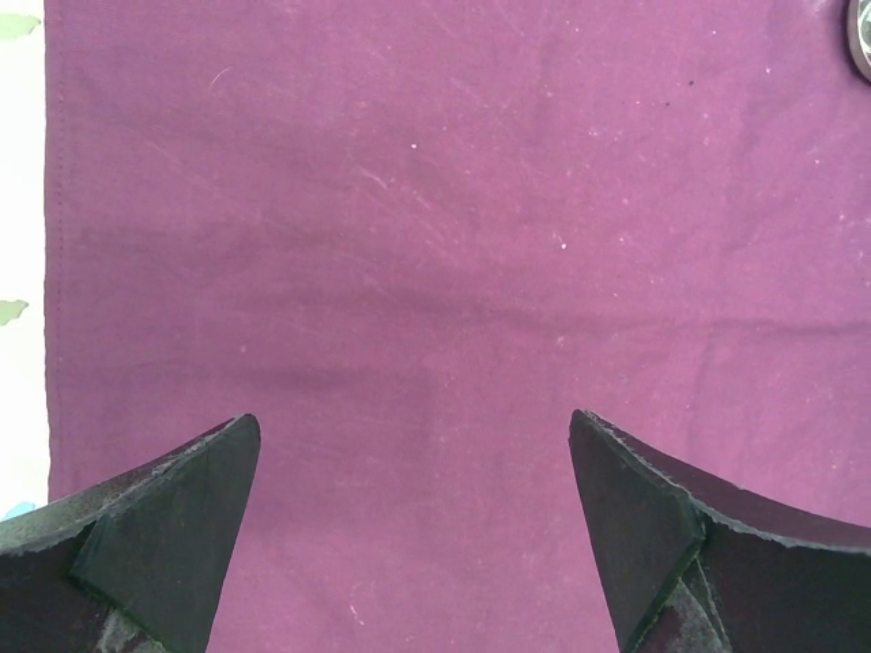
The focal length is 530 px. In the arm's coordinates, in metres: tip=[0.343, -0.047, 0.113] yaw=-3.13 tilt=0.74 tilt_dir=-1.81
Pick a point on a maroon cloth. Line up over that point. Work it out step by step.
Maroon cloth: pixel (406, 231)
Going straight down, the gripper lands at: (377, 357)
Gap right in the picture ≈ 0.013 m
Gap up in the picture ≈ 0.056 m
Picture right, in the arm's axes = (cos(yaw), sin(yaw)) = (cos(-3.13), sin(-3.13)) = (-1.000, -0.012)
Picture up, in the arm's axes = (-sin(yaw), cos(yaw)) = (0.012, -1.000)
Move = gap right * picture right + gap up * picture up = 0.013 * (-1.000, -0.012) + 0.056 * (0.012, -1.000) = (-0.012, -0.056) m
Goal = tip + move = (0.343, -0.047) + (-0.012, -0.056) = (0.331, -0.103) m
Distance to move = sqrt((-0.012)^2 + (-0.056)^2) = 0.057 m
Lined up to begin with (within 0.02 m)? 0.057 >= 0.02, so no
